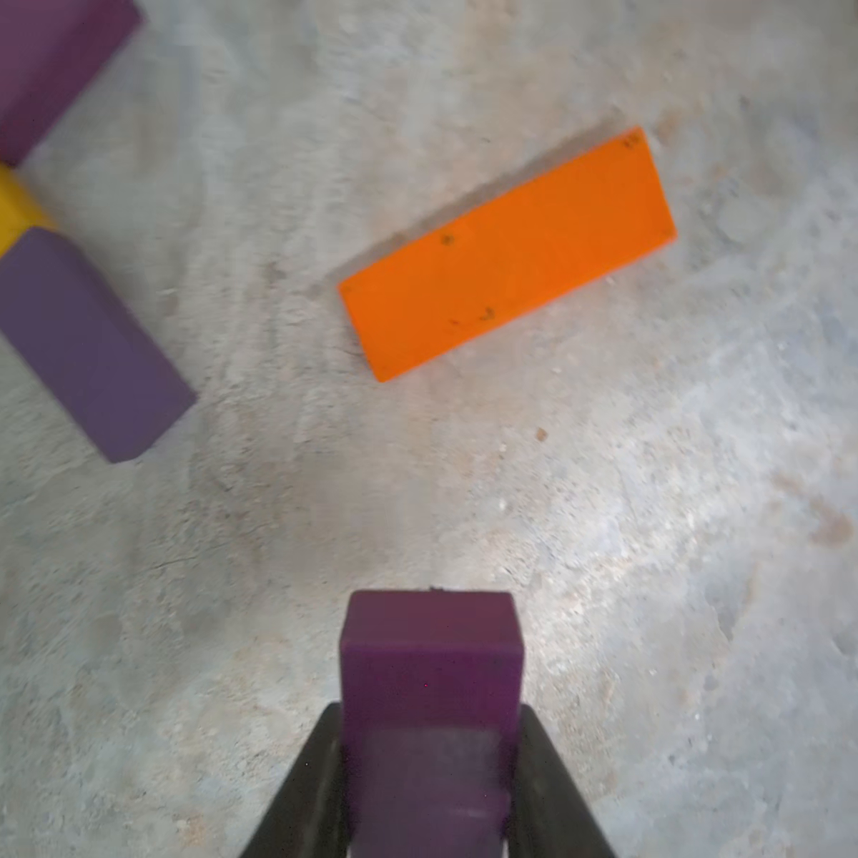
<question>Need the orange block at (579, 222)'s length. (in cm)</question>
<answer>9 centimetres</answer>
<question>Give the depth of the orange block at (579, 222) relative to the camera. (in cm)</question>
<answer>12 centimetres</answer>
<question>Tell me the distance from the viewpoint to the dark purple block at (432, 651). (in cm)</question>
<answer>8 centimetres</answer>
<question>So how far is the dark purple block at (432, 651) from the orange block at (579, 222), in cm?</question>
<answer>10 centimetres</answer>
